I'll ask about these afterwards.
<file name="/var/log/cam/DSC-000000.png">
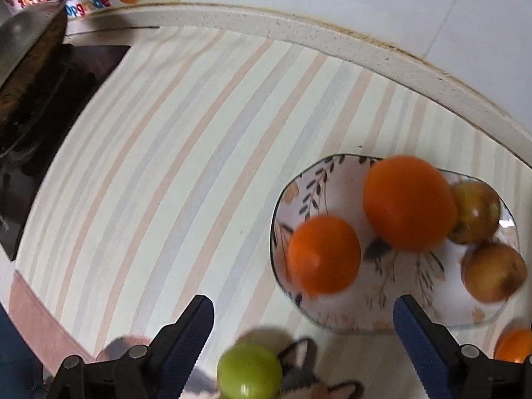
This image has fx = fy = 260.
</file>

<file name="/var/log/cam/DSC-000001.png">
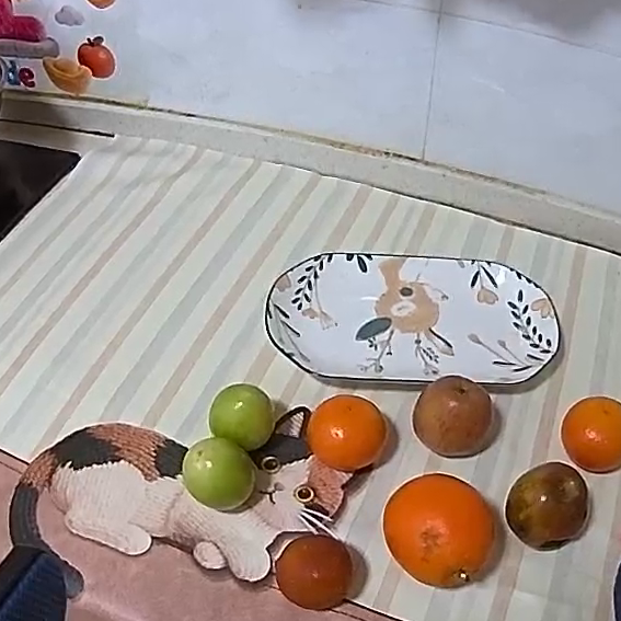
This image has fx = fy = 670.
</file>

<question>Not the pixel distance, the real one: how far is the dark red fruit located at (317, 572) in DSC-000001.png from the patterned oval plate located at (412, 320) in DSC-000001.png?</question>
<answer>11.2 inches</answer>
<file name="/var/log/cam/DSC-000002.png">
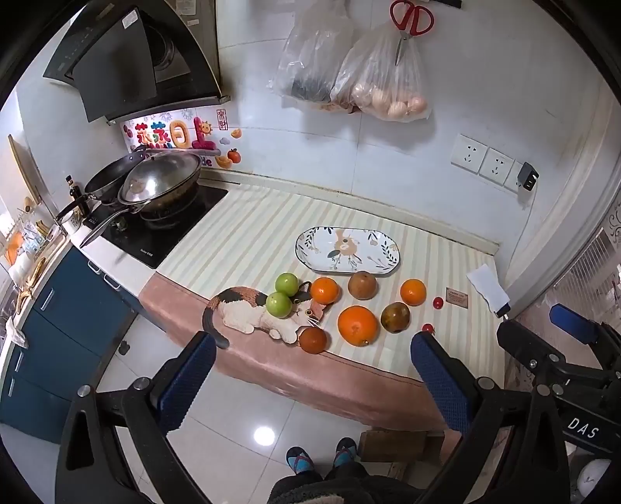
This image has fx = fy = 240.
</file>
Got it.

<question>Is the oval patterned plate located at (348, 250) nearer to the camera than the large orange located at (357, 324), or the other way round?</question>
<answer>the large orange</answer>
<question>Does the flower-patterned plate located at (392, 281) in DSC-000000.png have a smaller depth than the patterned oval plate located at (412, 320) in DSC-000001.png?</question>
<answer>yes</answer>
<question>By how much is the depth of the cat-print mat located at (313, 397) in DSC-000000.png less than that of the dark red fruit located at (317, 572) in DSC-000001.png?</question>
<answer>9.2 inches</answer>
